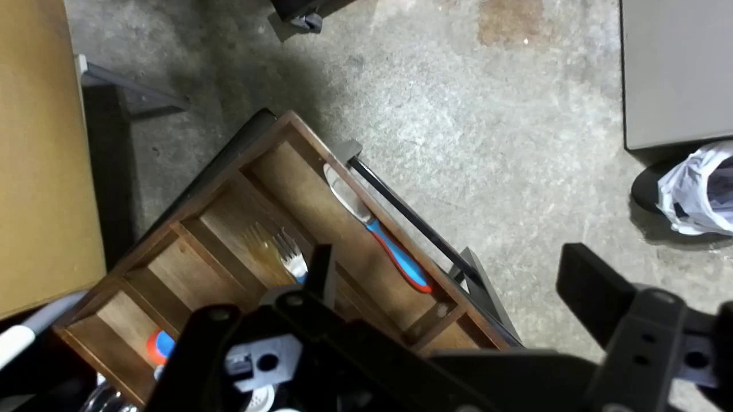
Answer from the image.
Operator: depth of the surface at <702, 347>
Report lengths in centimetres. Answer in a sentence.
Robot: The surface at <702, 347> sits 11.2 cm from the camera.
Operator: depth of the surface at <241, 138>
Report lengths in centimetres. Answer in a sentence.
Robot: The surface at <241, 138> sits 39.0 cm from the camera.
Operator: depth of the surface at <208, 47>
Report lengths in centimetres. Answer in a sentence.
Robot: The surface at <208, 47> sits 107.6 cm from the camera.
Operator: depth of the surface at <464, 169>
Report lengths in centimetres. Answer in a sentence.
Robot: The surface at <464, 169> sits 107.6 cm from the camera.
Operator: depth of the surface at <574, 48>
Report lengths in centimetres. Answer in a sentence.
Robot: The surface at <574, 48> sits 105.7 cm from the camera.
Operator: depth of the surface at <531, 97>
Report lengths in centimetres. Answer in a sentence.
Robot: The surface at <531, 97> sits 106.4 cm from the camera.
